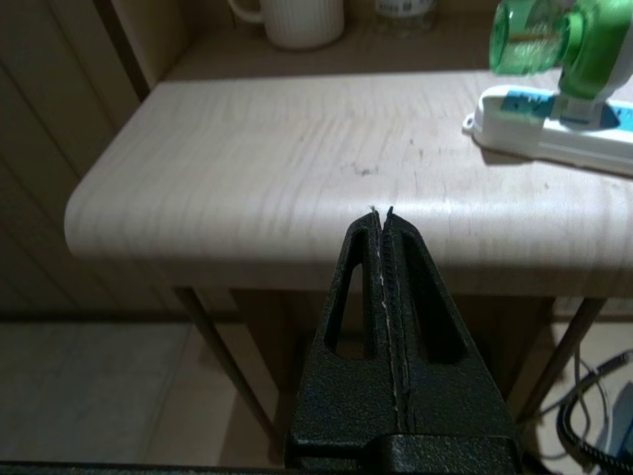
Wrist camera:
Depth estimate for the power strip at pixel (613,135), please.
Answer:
0.268 m
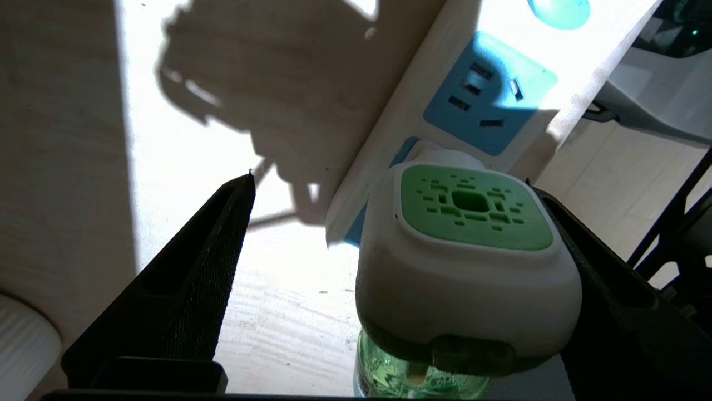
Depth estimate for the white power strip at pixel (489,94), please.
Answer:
0.145 m
